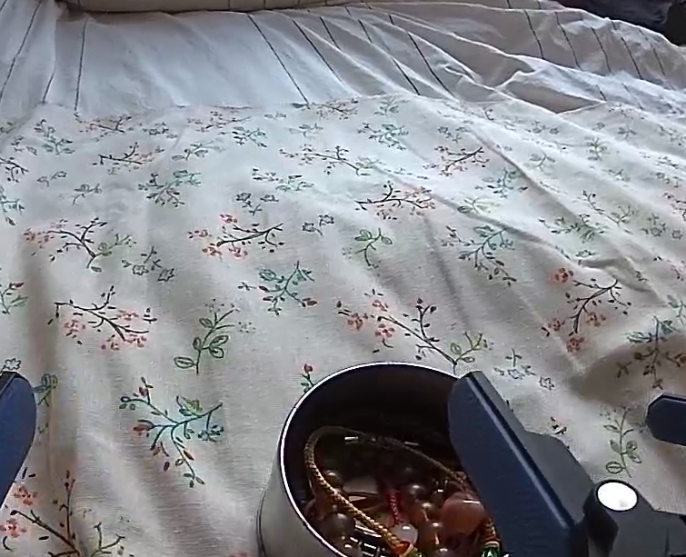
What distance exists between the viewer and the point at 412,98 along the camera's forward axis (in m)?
0.545

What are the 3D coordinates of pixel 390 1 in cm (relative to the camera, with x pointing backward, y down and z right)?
(-78.2, -41.7, 8.6)

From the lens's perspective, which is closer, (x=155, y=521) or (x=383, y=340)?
(x=155, y=521)

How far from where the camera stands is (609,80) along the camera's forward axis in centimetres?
67.4

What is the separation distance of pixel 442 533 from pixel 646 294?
0.194 metres

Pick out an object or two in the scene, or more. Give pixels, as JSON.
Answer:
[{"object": "round metal tin", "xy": [360, 553]}]

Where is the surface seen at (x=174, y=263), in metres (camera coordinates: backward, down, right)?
(-0.305, -0.008, -0.094)

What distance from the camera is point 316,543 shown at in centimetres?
15.5

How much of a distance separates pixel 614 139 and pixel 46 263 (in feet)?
1.871

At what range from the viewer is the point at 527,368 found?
0.948 ft

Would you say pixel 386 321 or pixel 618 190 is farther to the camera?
pixel 618 190

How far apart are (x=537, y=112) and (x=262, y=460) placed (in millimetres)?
489

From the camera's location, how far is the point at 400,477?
0.216 m

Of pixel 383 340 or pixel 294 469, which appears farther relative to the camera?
pixel 383 340

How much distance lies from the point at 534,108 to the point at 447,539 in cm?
49.9

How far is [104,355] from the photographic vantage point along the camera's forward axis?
24.0 centimetres

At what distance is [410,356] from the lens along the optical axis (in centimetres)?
28.0

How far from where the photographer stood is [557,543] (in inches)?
2.95
